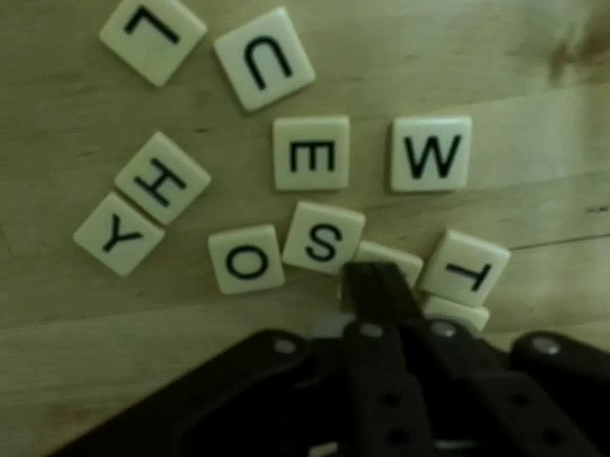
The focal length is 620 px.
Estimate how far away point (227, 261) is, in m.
0.171
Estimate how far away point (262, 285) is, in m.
0.174
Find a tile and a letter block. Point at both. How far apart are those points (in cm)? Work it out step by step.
Tile: at (162, 181), depth ≈ 16.1 cm
Letter block: at (328, 227), depth ≈ 16.5 cm
Difference in the image plane ≈ 4.5 cm
Depth difference = 16.5 - 16.1 = 0.4 cm
Total distance = √(difference in the image plane² + depth difference²) = √(4.5² + 0.4²) = 4.5 cm
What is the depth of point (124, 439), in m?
0.094
